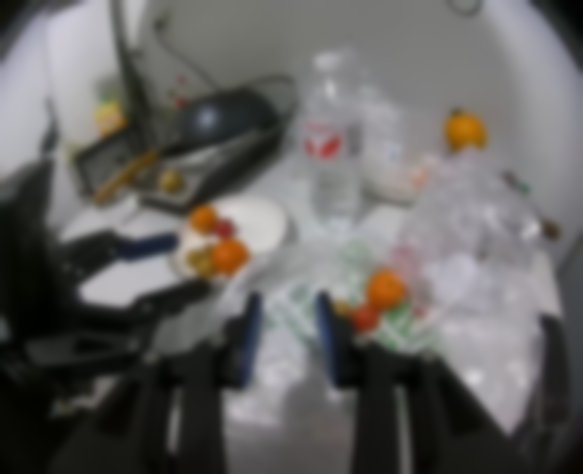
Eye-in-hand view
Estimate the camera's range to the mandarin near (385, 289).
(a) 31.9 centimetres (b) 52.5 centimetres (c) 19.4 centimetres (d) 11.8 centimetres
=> (c) 19.4 centimetres
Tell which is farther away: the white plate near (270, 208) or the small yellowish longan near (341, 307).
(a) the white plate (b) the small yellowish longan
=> (a) the white plate
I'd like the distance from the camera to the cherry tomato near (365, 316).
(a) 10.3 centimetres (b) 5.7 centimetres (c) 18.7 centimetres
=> (c) 18.7 centimetres
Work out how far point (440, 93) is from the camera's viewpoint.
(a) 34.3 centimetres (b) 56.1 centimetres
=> (a) 34.3 centimetres
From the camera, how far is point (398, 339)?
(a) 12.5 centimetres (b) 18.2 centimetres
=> (b) 18.2 centimetres
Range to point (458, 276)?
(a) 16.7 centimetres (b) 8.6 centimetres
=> (a) 16.7 centimetres
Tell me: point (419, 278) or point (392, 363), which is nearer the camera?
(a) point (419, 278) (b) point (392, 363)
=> (b) point (392, 363)
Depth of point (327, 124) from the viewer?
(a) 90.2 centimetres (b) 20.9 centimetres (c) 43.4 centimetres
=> (b) 20.9 centimetres
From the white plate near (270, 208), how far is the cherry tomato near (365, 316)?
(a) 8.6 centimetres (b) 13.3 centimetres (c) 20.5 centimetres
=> (c) 20.5 centimetres
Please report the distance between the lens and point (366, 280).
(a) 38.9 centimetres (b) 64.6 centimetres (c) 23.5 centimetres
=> (c) 23.5 centimetres
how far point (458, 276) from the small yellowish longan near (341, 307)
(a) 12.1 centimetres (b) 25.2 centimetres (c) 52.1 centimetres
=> (a) 12.1 centimetres
